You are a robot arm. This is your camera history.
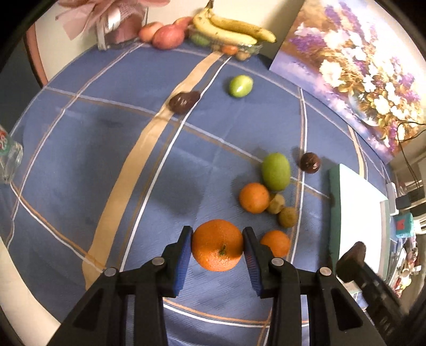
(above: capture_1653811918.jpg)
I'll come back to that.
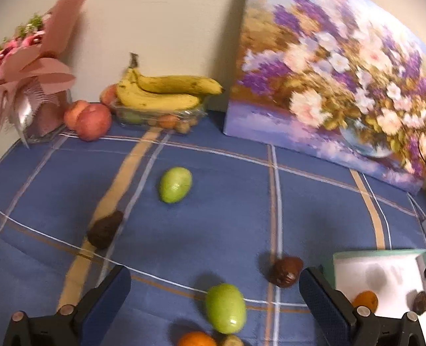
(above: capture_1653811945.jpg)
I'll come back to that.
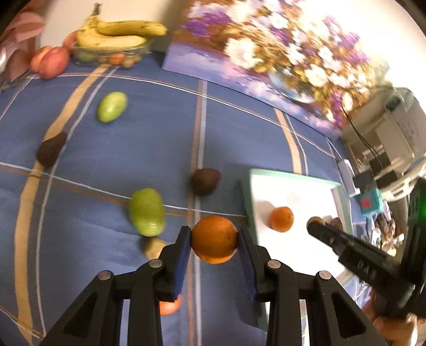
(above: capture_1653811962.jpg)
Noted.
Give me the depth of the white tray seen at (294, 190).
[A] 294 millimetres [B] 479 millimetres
[A] 294 millimetres

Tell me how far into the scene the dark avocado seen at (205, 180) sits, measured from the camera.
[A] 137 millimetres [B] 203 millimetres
[B] 203 millimetres

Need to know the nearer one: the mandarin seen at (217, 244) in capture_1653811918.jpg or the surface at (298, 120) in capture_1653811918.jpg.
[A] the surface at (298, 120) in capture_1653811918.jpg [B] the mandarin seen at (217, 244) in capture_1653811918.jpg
[B] the mandarin seen at (217, 244) in capture_1653811918.jpg

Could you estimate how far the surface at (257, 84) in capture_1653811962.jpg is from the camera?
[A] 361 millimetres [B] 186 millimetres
[A] 361 millimetres

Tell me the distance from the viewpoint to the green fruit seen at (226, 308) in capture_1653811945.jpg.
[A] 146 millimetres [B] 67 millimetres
[A] 146 millimetres

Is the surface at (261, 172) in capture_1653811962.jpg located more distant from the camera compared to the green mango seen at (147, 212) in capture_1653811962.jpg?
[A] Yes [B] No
[A] Yes

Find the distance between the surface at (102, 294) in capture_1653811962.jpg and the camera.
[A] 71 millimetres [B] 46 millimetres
[B] 46 millimetres

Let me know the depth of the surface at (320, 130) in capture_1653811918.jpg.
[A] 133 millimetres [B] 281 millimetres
[B] 281 millimetres

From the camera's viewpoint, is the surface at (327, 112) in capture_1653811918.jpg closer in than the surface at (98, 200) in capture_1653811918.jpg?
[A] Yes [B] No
[B] No

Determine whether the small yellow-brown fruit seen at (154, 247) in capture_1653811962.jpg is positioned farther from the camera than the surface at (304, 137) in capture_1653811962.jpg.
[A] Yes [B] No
[B] No

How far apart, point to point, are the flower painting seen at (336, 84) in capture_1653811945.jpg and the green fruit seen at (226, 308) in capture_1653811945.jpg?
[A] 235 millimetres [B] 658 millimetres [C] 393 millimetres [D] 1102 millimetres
[C] 393 millimetres

